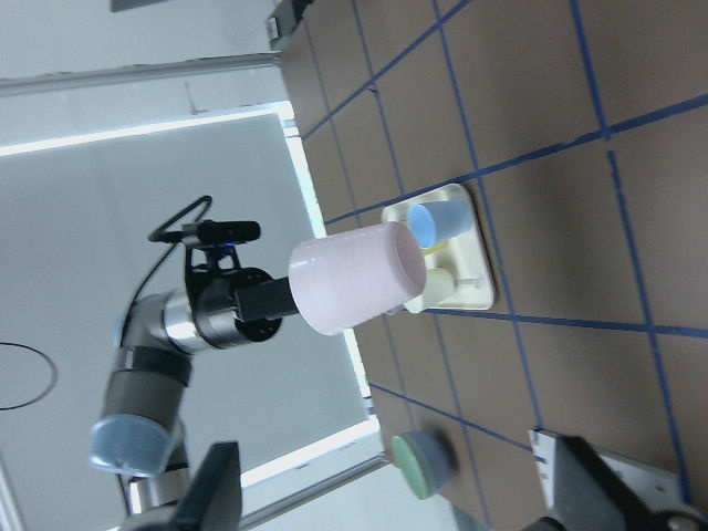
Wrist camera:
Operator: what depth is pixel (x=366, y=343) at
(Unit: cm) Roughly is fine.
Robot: about 142 cm
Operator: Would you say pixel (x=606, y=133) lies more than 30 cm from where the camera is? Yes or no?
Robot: yes
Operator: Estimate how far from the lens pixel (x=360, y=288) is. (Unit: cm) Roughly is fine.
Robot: about 40 cm
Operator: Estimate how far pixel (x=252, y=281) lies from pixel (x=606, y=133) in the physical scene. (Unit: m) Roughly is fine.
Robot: about 0.44 m
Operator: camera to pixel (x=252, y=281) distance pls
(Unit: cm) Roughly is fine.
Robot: about 50 cm
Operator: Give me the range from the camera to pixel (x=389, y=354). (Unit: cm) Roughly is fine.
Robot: about 130 cm
